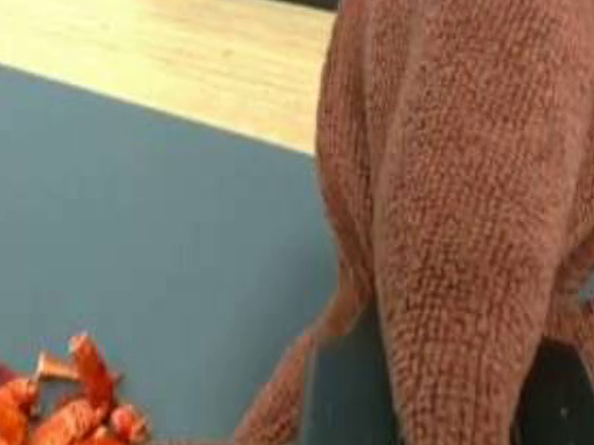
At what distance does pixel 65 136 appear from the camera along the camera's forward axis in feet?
1.288

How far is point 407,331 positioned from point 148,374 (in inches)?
7.43

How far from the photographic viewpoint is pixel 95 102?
416 mm

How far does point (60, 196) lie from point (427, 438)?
0.966 ft

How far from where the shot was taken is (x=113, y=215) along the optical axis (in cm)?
34.2

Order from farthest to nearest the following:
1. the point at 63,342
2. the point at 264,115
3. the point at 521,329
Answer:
1. the point at 264,115
2. the point at 63,342
3. the point at 521,329

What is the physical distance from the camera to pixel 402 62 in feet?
0.414

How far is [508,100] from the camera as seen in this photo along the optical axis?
106 mm

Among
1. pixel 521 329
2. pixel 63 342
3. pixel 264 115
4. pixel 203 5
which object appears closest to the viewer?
pixel 521 329

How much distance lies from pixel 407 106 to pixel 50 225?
0.262 metres

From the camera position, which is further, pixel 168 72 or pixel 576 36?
pixel 168 72

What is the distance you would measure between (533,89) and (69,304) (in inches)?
9.35

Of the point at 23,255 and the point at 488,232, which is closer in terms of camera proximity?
the point at 488,232

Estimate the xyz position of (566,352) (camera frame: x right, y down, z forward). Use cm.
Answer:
(4.3, 1.6, 10.7)

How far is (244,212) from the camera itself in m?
0.341

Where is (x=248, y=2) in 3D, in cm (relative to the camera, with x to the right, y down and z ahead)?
(-3.3, -11.7, 51.5)

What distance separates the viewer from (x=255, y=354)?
275 millimetres

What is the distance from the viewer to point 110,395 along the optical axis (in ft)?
0.808

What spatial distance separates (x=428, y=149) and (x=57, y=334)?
21.8 centimetres

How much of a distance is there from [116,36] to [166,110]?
3.64 inches

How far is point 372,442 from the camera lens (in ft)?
0.309

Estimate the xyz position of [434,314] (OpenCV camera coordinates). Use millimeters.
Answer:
(20, 10, 98)

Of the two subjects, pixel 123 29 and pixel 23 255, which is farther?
pixel 123 29
